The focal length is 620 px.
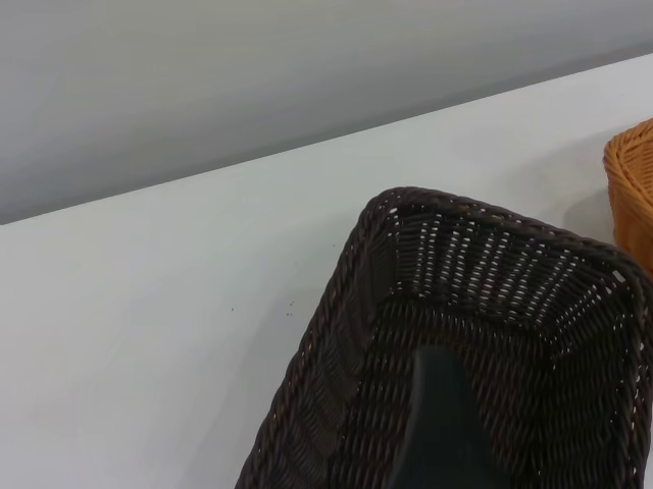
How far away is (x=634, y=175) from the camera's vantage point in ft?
1.889

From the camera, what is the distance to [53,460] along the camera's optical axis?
46.5cm

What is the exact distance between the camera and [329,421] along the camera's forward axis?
1.500 ft

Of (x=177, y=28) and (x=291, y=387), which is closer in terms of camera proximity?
(x=291, y=387)

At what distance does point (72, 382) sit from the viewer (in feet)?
1.644

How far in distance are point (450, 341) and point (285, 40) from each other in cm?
33.6

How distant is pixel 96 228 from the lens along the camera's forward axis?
1.941ft

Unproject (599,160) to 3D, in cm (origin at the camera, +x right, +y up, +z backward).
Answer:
(27.4, 9.4, -65.0)

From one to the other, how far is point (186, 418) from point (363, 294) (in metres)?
0.167

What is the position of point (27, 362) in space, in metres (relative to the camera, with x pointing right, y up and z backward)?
(-0.248, -0.090, -0.511)

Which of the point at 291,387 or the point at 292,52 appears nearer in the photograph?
the point at 291,387

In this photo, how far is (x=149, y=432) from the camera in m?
0.478

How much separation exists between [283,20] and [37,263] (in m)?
0.321

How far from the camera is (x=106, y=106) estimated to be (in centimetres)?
61.5

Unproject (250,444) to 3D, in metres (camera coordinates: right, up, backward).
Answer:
(-0.061, -0.144, -0.467)

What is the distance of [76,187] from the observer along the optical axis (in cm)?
67.7

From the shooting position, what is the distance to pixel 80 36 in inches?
21.66

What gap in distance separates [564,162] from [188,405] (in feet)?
1.442

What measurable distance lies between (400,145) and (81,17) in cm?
32.3

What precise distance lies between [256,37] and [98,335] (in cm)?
31.5
